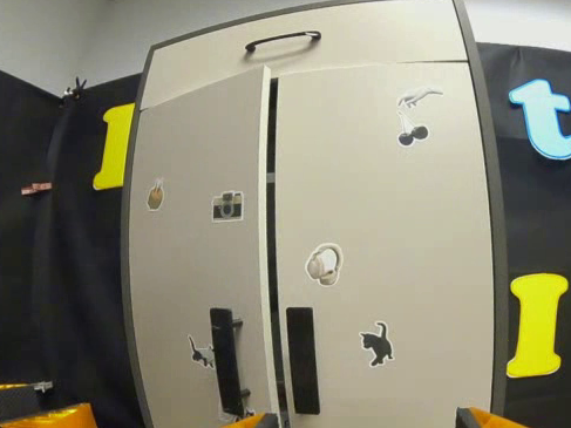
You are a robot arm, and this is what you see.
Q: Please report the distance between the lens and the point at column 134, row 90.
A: approx. 108.5 cm
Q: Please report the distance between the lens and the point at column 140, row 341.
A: approx. 49.6 cm
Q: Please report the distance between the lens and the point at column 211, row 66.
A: approx. 54.8 cm
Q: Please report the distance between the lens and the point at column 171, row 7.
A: approx. 136.6 cm
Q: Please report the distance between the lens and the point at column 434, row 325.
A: approx. 38.2 cm
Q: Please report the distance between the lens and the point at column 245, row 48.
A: approx. 54.0 cm
